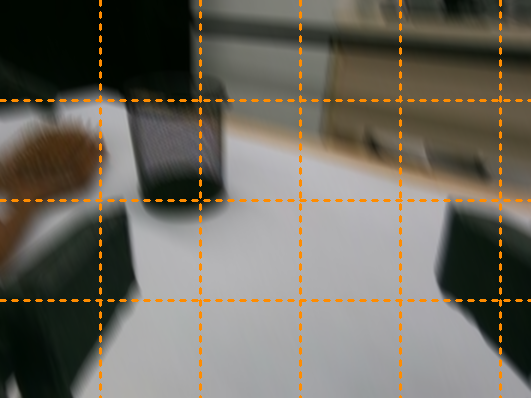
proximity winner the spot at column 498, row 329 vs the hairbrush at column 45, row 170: spot at column 498, row 329
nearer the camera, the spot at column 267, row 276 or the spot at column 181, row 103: spot at column 267, row 276
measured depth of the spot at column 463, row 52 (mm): 933
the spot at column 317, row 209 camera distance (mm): 342
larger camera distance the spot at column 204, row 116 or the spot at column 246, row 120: spot at column 246, row 120
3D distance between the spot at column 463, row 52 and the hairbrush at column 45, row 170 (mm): 997
